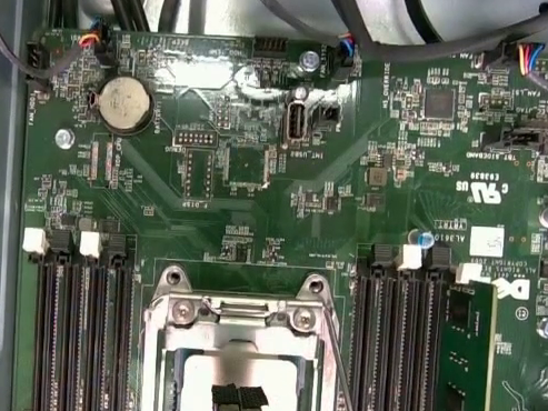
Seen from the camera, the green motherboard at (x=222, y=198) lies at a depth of 6.8 inches.
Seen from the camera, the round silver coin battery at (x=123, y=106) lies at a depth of 6.6 inches.
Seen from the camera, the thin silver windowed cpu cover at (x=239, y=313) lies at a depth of 6.6 inches.
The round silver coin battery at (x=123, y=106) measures 0.8 inches across.
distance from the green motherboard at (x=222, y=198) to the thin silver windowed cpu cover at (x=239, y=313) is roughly 1.8 inches
